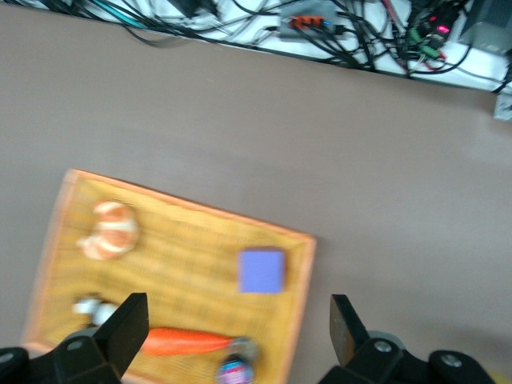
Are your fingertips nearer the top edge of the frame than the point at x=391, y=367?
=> Yes.
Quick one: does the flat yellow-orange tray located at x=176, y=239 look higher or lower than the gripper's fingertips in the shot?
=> Higher.
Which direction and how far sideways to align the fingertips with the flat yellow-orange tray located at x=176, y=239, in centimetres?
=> 13.1 centimetres to the left.
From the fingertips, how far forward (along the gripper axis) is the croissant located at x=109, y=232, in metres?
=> 0.324 metres.
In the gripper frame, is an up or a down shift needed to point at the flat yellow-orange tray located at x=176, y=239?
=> Down.
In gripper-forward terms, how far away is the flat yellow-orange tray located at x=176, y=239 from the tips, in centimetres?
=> 36.4 centimetres.
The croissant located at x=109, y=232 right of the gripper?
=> No.
